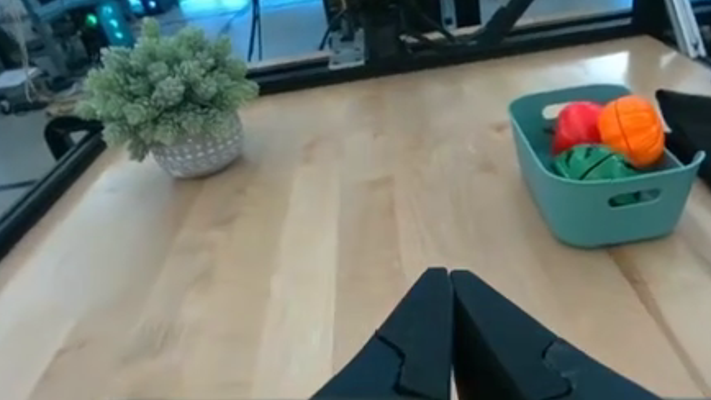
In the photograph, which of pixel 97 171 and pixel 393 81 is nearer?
pixel 97 171

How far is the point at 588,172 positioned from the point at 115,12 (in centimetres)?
512.2

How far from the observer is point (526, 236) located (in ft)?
1.25

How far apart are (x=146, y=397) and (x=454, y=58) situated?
56.7cm

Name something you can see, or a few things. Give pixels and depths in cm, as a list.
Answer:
- tupperware (602, 189): 31.9 cm

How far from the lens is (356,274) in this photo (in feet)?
1.25

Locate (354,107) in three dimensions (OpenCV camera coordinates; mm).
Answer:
(1, -113, 654)

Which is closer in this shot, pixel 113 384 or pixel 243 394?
pixel 243 394

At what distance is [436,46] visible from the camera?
71.9cm

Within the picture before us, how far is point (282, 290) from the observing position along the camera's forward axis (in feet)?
1.25

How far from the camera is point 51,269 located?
0.46m

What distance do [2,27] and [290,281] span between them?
460.9 cm

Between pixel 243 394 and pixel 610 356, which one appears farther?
pixel 243 394

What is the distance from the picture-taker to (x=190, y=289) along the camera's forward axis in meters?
0.41

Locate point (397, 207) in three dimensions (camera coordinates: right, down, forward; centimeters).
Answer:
(3.6, 0.6, 44.5)

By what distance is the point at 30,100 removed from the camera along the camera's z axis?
385.5 centimetres

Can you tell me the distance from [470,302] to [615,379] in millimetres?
30

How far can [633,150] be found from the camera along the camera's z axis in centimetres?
35.1
